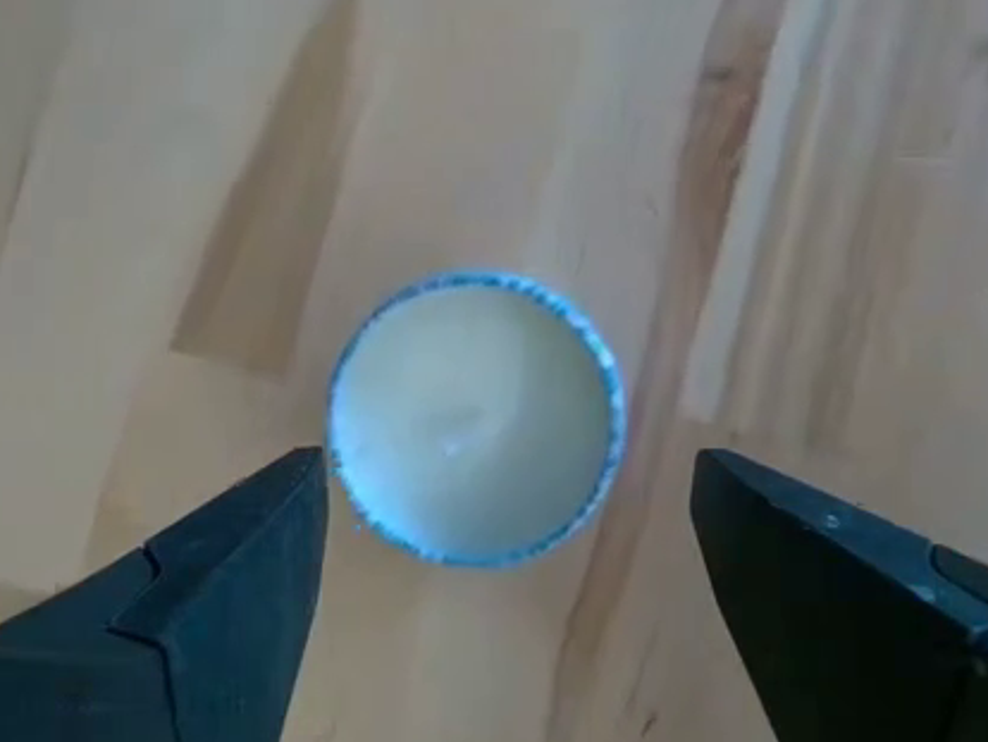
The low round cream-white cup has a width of 59 millimetres.
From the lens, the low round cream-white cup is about 160 millimetres away.
